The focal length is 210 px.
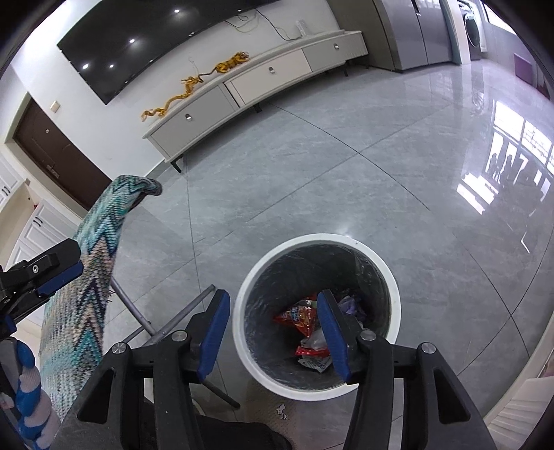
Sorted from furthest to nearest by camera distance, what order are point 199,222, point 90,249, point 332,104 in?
point 332,104 > point 199,222 > point 90,249

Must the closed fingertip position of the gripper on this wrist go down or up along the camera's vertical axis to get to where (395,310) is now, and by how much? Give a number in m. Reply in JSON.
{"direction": "down", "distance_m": 0.054}

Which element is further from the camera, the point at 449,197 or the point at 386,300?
the point at 449,197

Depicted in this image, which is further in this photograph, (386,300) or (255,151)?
(255,151)

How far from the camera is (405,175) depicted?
2.051 feet

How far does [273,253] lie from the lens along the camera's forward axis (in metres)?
0.36

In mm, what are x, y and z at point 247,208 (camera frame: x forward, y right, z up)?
(869, -109, 136)

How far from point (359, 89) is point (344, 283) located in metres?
1.35

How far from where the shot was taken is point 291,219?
742mm

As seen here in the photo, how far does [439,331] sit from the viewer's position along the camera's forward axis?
1.199 feet

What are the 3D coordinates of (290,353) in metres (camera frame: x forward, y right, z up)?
(0.379, 0.033, -0.222)

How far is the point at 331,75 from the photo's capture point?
134.7 cm

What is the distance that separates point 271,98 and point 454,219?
1615 millimetres

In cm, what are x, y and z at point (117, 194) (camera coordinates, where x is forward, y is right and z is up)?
(33.4, -31.4, 9.4)

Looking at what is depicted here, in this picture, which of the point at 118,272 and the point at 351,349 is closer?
the point at 351,349

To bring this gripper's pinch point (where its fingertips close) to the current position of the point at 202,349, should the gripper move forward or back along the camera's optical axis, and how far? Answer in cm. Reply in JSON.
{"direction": "back", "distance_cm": 5.7}

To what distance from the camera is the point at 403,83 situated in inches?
36.99

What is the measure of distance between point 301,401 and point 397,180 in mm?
739

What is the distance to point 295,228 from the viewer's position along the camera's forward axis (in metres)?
0.71

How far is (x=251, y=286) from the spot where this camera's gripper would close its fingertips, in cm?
23.2

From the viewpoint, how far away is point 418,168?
2.021 feet

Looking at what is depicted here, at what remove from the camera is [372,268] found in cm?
28.4

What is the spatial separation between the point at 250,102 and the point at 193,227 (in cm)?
96.3

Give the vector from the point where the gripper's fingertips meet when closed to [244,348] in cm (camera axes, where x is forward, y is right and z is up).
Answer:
(16.6, -4.6, -12.8)

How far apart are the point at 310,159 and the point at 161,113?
1134 millimetres

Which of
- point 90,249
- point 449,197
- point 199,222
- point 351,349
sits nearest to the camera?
point 351,349

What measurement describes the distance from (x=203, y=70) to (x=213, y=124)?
47.8 cm
